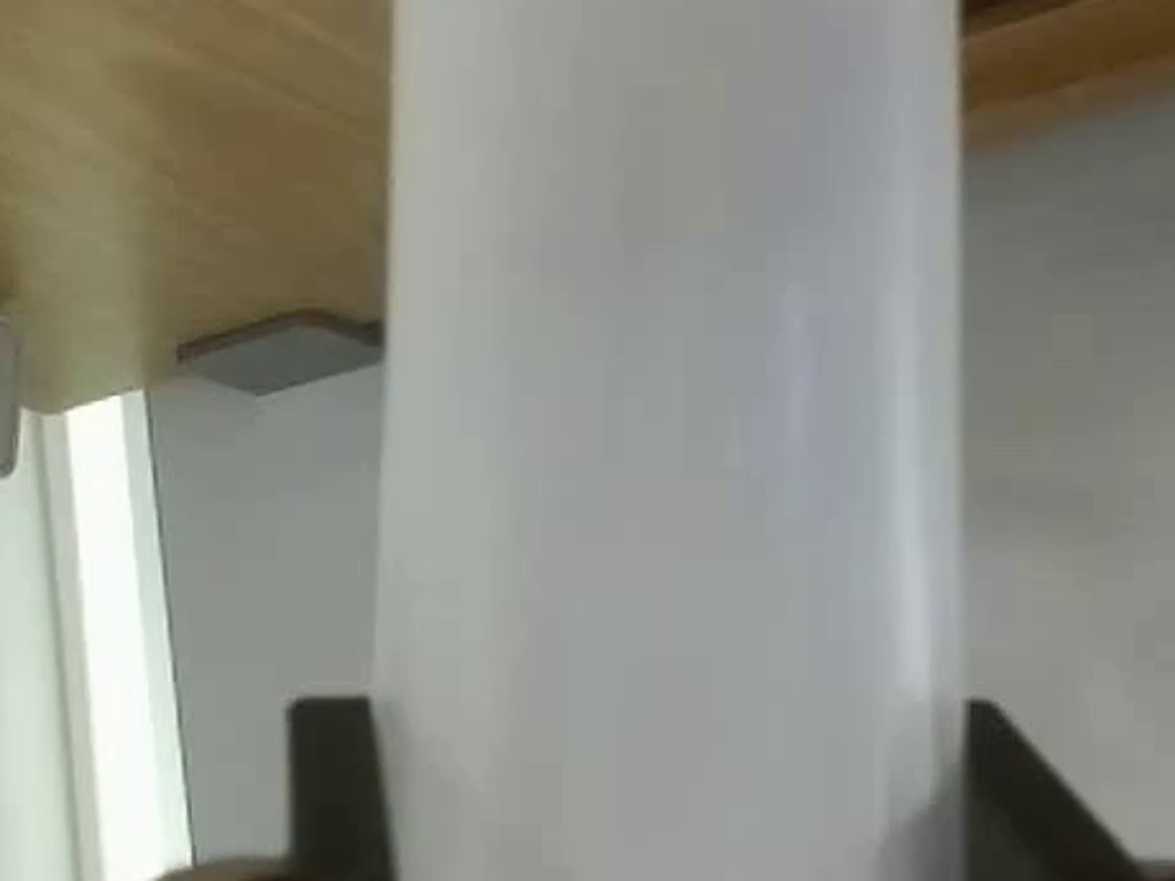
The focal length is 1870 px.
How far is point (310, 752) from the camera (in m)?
0.153
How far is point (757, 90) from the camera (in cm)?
14.4
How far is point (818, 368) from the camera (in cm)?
14.5
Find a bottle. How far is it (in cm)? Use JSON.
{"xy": [675, 325], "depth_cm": 14.5}
